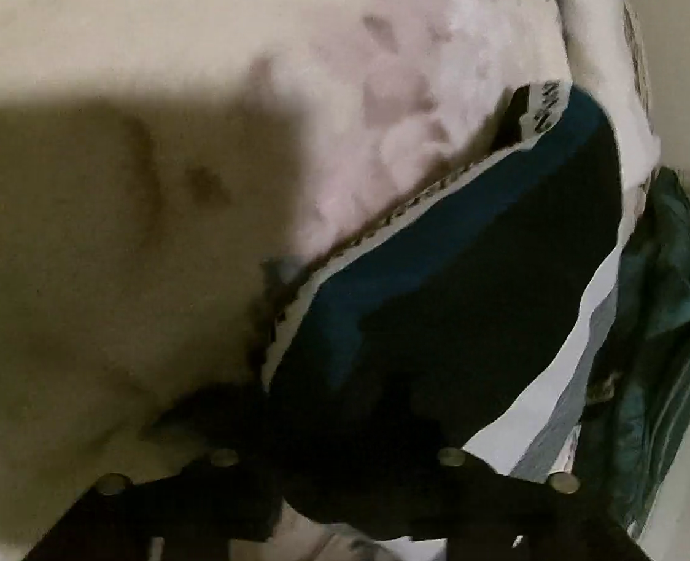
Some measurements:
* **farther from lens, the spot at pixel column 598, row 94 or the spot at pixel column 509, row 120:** the spot at pixel column 598, row 94
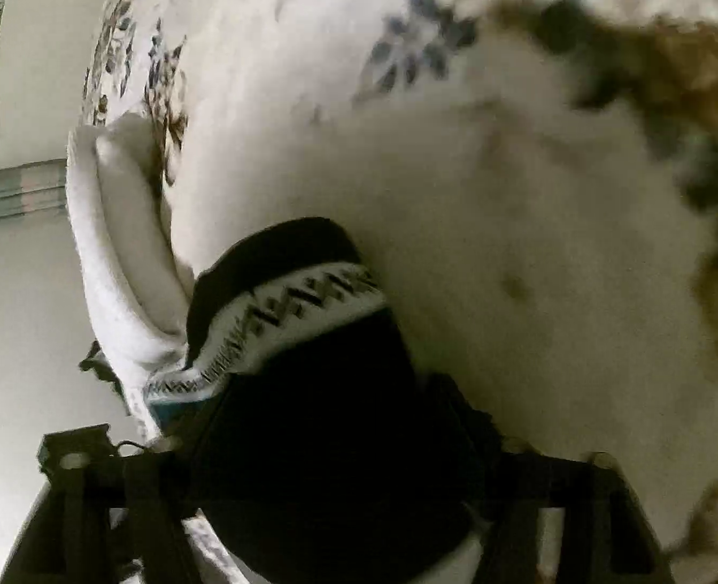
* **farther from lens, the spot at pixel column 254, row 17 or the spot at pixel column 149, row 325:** the spot at pixel column 149, row 325
